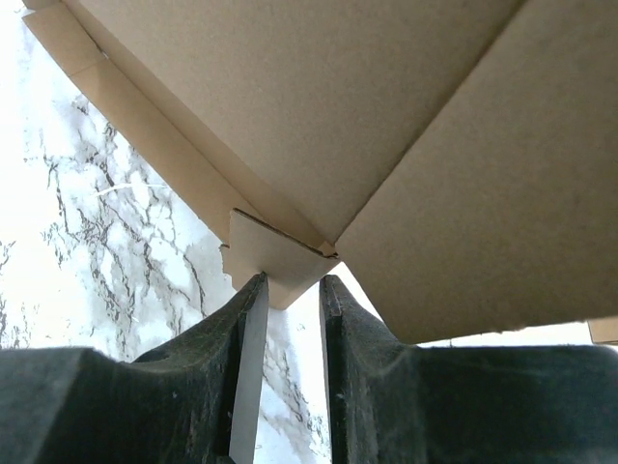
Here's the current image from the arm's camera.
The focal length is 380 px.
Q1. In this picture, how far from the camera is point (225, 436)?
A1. 2.9 in.

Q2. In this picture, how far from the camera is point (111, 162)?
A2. 8.8 in.

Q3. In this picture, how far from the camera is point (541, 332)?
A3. 10.2 in.

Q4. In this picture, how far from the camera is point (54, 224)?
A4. 8.0 in.

